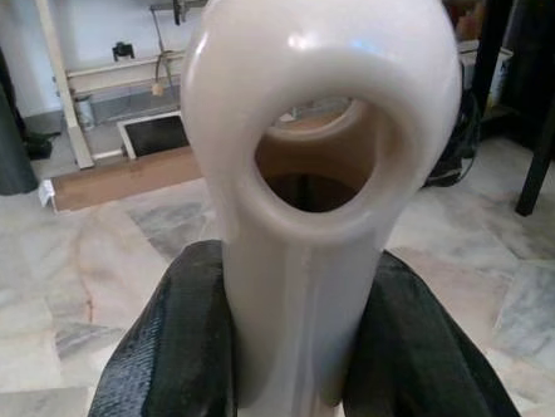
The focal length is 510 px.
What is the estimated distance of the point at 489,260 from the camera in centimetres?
126.6

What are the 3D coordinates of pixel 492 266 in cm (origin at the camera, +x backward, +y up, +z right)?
(-124.9, -14.0, 51.3)

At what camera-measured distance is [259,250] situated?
0.203 feet

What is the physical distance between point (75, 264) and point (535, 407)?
1044mm

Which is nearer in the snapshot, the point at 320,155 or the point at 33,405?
the point at 320,155

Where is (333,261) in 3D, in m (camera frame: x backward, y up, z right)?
(-0.062, -0.006, 0.007)

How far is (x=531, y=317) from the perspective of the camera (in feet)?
3.663

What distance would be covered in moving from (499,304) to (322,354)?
1.189m

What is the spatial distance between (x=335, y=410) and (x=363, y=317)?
0.90 inches

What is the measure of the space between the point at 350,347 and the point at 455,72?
4.1cm

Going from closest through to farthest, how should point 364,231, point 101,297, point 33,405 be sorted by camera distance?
point 364,231 → point 33,405 → point 101,297

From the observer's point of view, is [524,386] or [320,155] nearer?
[320,155]

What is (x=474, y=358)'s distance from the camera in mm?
67

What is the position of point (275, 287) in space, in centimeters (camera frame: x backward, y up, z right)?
(-6.4, -1.0, 0.0)

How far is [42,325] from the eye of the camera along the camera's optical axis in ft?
3.561

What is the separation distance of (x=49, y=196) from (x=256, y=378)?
4.878 feet

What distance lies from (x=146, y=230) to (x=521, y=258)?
37.58 inches

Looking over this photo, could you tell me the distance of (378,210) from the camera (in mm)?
63

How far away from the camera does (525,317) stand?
43.95 inches

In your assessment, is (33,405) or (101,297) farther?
(101,297)

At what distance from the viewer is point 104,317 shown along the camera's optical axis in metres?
1.110

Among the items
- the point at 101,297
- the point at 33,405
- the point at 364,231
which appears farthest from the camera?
the point at 101,297

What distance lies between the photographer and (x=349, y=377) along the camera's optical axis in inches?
3.16
